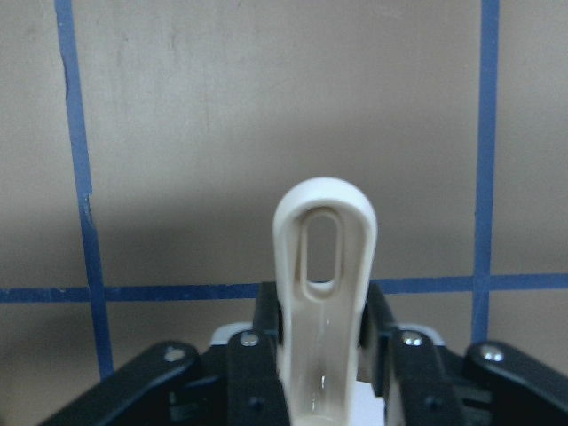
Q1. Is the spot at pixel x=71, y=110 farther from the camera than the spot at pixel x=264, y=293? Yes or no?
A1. Yes.

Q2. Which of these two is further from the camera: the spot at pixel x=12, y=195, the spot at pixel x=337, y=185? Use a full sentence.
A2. Ranking the spot at pixel x=12, y=195 and the spot at pixel x=337, y=185 by depth, the farther comes out as the spot at pixel x=12, y=195.

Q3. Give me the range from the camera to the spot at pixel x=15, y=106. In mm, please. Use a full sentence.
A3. The spot at pixel x=15, y=106 lies at roughly 252 mm from the camera.

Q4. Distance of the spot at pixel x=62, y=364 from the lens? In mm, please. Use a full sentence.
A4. The spot at pixel x=62, y=364 has a depth from the camera of 267 mm.

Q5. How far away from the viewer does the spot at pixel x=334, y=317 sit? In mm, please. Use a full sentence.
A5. From the viewpoint of this photo, the spot at pixel x=334, y=317 is 155 mm away.

